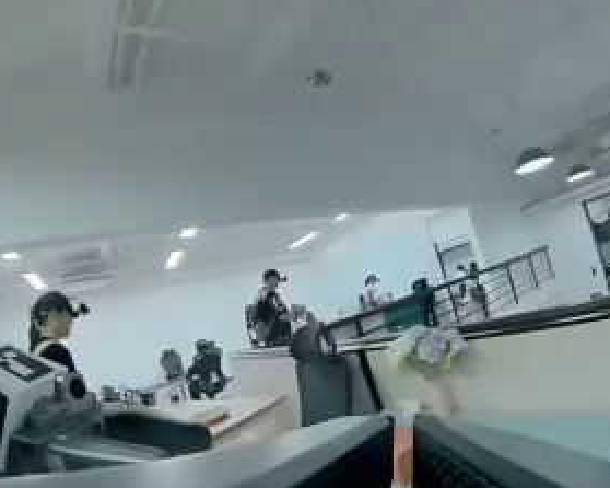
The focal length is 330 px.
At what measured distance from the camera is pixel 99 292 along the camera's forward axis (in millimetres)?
5750

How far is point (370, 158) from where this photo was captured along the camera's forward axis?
3.75 metres

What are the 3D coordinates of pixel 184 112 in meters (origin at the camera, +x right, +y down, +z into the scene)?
(-1.081, -1.128, 2.852)

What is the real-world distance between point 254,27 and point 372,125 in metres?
1.81

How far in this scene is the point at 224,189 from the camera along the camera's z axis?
2975 mm

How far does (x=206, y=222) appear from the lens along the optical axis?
113.23 inches

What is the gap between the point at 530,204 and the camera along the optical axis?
513.0cm

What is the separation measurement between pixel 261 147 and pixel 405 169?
187.4cm

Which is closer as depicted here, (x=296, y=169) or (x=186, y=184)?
(x=186, y=184)

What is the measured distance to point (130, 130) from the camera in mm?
2645

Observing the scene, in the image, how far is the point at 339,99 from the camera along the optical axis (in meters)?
3.58

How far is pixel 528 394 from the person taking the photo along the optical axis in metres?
0.69

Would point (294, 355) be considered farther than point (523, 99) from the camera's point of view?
No

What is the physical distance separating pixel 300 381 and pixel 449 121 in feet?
13.90

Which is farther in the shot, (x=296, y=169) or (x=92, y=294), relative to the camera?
(x=92, y=294)

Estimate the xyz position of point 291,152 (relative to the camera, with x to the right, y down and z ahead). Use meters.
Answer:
(-0.148, -0.912, 3.298)

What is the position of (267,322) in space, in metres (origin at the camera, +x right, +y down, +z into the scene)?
(-0.399, 0.806, 3.432)

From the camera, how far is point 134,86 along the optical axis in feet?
8.68

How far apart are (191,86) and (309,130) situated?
3.986 ft

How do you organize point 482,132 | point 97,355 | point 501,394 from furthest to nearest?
point 97,355
point 482,132
point 501,394

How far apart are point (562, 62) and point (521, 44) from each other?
85.8cm

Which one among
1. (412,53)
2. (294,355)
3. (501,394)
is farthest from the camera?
(412,53)

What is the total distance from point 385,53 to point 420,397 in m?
3.25
